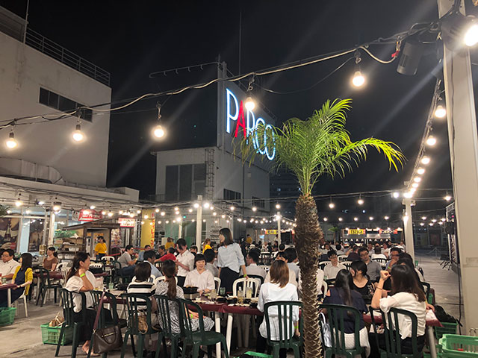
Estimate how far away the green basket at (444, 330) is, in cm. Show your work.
Opposite edges: (434, 333), (458, 325)
True span ≈ 37.5 cm
Span in the image = sqrt((458 - 434)^2 + (333 - 325)^2) = 25 px
Focal length ≈ 350 px
Distance from the camera = focal length * true span / span in the image = 350 * 37.5 / 25 = 525.0 cm
